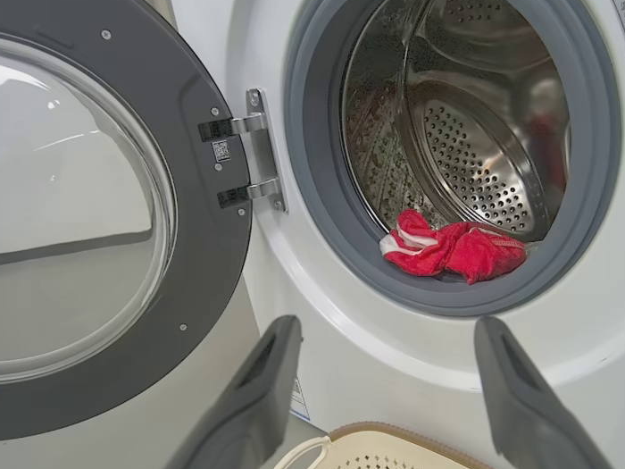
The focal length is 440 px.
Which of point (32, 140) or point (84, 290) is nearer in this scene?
point (32, 140)

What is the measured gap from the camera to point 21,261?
16.84 inches

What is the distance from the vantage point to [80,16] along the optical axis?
415mm

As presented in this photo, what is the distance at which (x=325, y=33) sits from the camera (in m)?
0.428

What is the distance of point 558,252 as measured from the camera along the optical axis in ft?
1.065

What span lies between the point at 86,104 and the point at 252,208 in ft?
0.647

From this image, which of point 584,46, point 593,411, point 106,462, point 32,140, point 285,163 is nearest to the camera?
point 584,46

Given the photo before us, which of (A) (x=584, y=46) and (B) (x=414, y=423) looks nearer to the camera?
(A) (x=584, y=46)

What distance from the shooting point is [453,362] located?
44.2 cm

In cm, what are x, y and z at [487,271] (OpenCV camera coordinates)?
(18.0, 3.6, 43.6)

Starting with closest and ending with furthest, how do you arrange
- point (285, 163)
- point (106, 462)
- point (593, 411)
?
point (593, 411), point (285, 163), point (106, 462)

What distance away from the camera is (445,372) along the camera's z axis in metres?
0.450

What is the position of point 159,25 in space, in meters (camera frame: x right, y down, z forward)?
(-0.137, -0.188, 0.445)

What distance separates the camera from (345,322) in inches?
21.08

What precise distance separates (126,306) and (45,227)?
10.5 centimetres

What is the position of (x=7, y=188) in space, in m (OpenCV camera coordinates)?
(-0.252, -0.037, 0.404)

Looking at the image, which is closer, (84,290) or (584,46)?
(584,46)

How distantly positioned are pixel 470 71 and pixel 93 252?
57.4 cm

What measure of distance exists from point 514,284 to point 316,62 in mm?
282

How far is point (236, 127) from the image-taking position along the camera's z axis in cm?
50.4

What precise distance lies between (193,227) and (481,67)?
487 millimetres

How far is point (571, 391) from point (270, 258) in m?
0.380

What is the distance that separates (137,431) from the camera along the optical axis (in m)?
0.791
